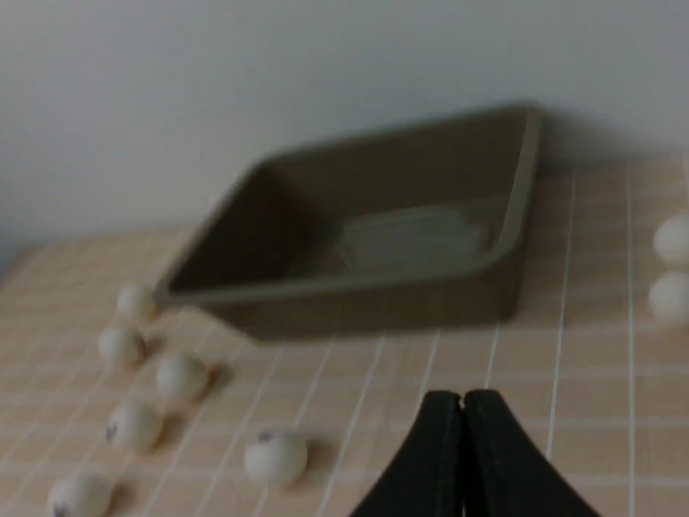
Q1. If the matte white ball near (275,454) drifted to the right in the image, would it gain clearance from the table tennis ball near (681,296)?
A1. no

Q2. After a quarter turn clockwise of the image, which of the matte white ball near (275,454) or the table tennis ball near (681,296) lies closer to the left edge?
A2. the matte white ball

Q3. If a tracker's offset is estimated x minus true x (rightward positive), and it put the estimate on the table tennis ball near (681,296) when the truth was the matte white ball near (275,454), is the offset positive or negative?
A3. positive

